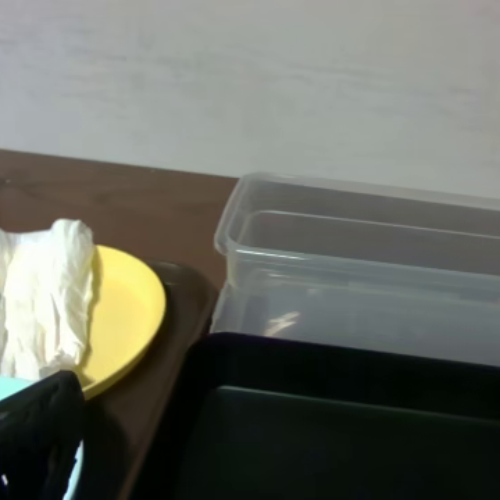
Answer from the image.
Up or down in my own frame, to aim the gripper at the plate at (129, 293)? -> Down.
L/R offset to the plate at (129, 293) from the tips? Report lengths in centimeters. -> Left: 13.9 cm.
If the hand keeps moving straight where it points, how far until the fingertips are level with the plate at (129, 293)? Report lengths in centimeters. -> 24.2 cm.
